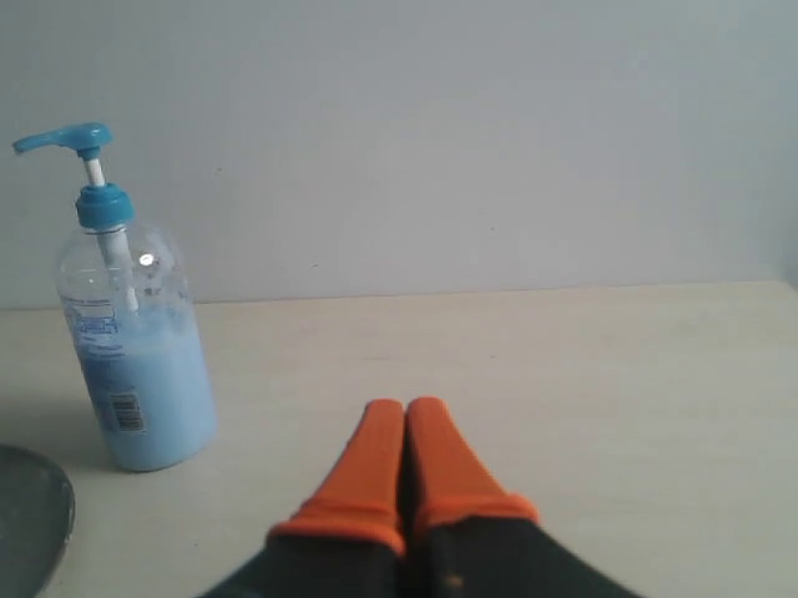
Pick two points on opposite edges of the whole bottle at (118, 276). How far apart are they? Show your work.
Real span ≈ 26.5 cm
Opposite edges: (73, 126), (176, 463)
Apparent span = √((176 − 73)² + (463 − 126)²) = 352 px
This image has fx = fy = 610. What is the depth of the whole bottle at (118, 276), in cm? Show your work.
Depth = focal length × real span / apparent span = 610 × 26.5 / 352 = 45.9 cm
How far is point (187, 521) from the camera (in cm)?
44.1
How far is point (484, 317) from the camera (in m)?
0.683
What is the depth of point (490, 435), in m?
0.504
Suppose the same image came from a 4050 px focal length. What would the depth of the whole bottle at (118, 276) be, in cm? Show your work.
Depth = focal length × real span / apparent span = 4050 × 26.5 / 352 = 304.9 cm
